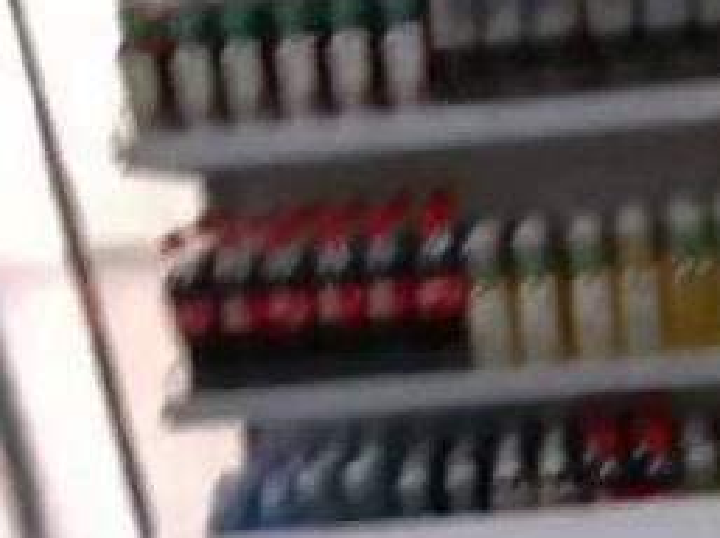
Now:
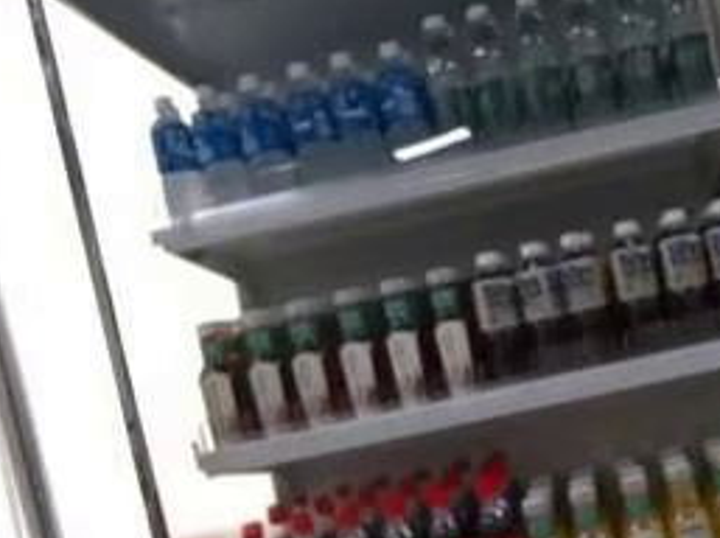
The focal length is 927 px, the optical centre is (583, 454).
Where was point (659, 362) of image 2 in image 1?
[628, 102]
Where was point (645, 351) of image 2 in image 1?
[613, 89]
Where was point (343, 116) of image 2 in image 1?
out of view
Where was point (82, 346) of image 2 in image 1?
out of view
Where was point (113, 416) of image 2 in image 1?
[21, 98]
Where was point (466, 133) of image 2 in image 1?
out of view
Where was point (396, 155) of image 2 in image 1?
out of view
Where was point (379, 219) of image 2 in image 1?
out of view
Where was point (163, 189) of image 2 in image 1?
out of view
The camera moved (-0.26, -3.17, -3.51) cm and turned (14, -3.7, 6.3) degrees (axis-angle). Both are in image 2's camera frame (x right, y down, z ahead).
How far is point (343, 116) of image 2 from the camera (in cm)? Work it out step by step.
Same point in image 1: out of view, so can't triangulate
Depth by eye: about 135.4 cm
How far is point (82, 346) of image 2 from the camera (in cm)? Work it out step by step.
Same point in image 1: out of view, so can't triangulate
Depth by eye: about 195.9 cm
